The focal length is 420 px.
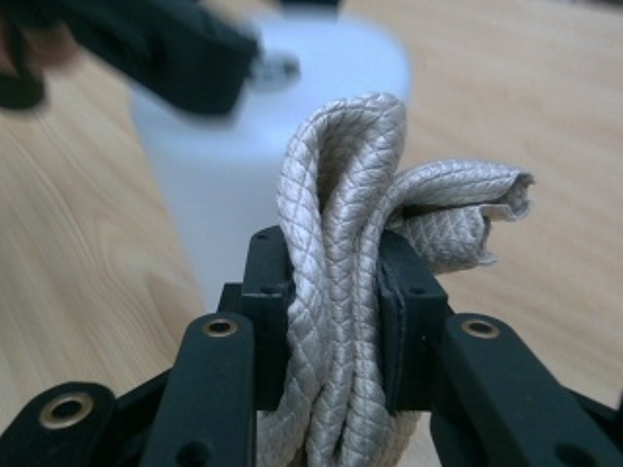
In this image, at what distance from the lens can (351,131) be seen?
84mm

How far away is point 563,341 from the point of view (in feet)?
0.618

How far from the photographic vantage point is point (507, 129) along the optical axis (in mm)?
293

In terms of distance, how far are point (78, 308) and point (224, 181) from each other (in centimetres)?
16.0

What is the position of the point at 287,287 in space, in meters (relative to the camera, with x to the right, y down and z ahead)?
(-0.005, 0.010, 0.077)

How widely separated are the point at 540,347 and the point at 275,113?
160mm

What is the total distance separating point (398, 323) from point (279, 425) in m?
0.029

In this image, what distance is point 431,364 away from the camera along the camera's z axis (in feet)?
0.250

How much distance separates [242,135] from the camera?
94 millimetres

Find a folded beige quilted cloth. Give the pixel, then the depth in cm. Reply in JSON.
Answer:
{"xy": [343, 242], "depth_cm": 8.6}

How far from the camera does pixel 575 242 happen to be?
0.225 m

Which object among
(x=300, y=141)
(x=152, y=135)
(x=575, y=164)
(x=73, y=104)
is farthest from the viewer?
(x=73, y=104)

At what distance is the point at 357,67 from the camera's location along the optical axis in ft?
0.388

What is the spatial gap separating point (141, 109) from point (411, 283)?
0.083 metres

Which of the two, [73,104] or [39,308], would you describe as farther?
[73,104]

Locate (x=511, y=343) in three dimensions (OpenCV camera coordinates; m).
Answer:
(0.030, 0.017, 0.066)

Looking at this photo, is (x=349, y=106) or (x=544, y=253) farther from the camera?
(x=544, y=253)

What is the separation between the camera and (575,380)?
0.177m
